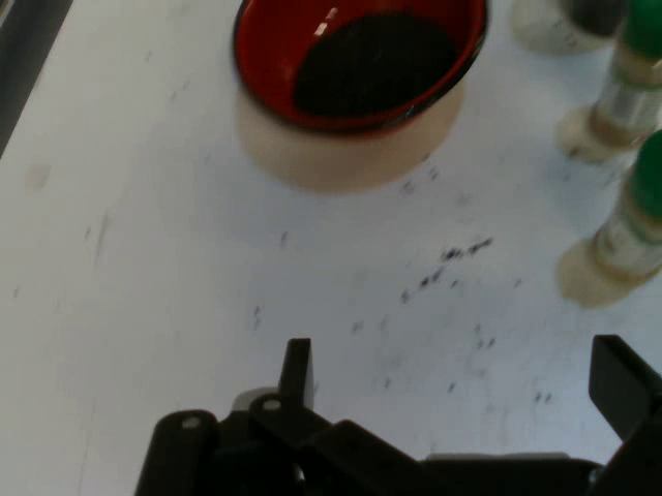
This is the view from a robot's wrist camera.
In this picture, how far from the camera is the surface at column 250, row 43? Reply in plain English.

From where the picture was taken, the surface at column 250, row 43 is about 400 mm away.

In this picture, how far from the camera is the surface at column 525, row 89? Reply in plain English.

From where the picture was taken, the surface at column 525, row 89 is about 403 mm away.

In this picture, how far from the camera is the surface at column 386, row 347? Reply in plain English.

From where the picture was taken, the surface at column 386, row 347 is about 352 mm away.

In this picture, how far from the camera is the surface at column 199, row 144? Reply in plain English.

From where the picture was taken, the surface at column 199, row 144 is about 435 mm away.

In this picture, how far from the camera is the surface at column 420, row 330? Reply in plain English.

From where the picture was taken, the surface at column 420, row 330 is about 352 mm away.

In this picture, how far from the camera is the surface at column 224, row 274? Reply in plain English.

From where the picture was taken, the surface at column 224, row 274 is about 389 mm away.

